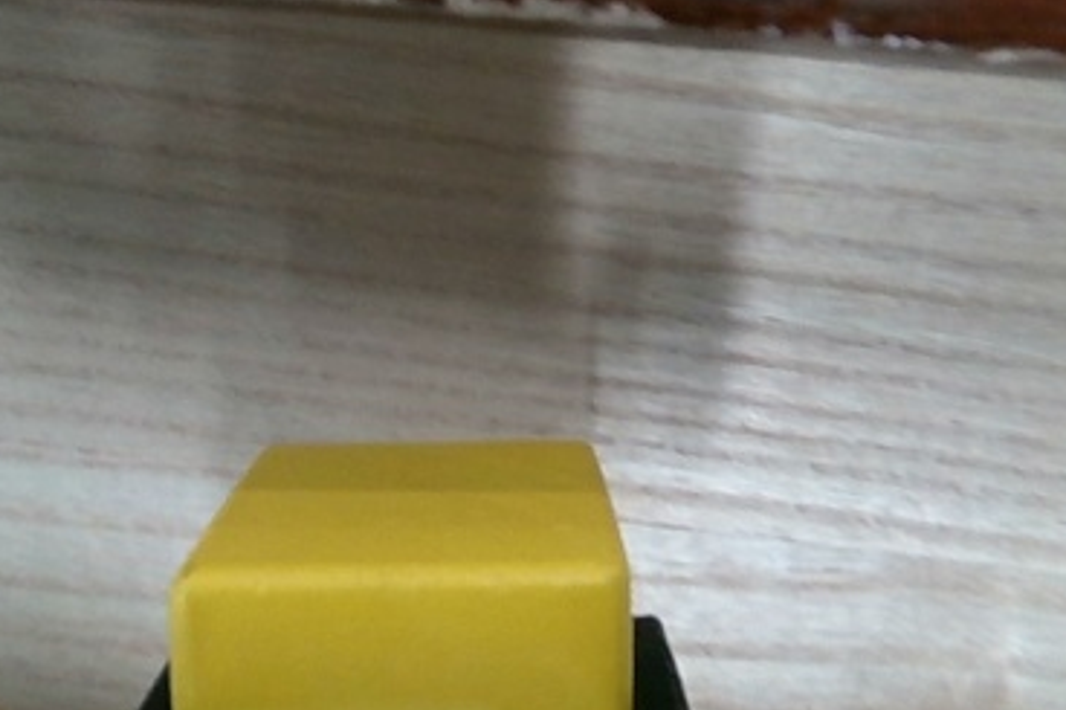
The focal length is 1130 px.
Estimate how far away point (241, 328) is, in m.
0.20
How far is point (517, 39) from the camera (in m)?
0.19
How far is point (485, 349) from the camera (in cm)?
19.9
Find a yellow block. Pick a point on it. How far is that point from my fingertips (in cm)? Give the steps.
Where the fingertips would meet: pixel (422, 673), depth ≈ 16.4 cm
Yellow block: pixel (404, 615), depth ≈ 12.2 cm
Forward = object depth - fingertip depth = 12.2 - 16.4 = -4.2 cm
Right of the fingertips ≈ 0.1 cm
Down from the fingertips ≈ -2.1 cm
Total distance = √(forward² + right² + down²) = √((-4.2)² + 0.1² + (-2.1)²) = 4.7 cm
